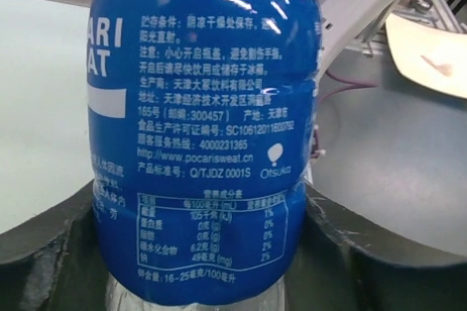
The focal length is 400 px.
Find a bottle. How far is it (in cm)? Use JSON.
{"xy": [205, 24], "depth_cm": 7.8}
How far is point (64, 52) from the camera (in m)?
0.619
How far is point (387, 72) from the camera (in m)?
0.766
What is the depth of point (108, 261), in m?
0.102
